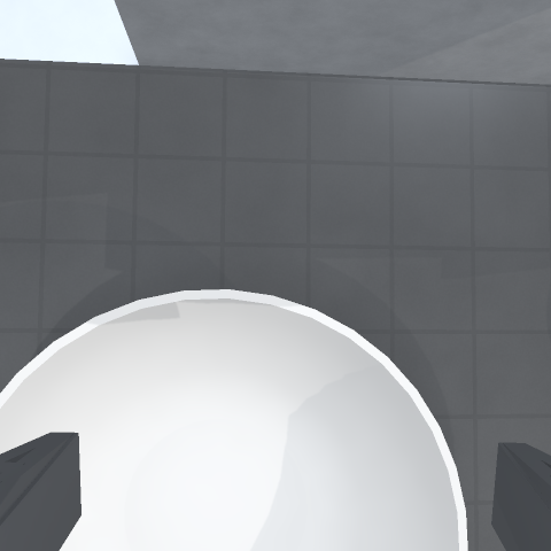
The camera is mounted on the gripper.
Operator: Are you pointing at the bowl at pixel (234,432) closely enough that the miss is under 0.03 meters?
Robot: No.
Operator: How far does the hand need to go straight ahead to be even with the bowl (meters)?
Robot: About 0.116 meters.
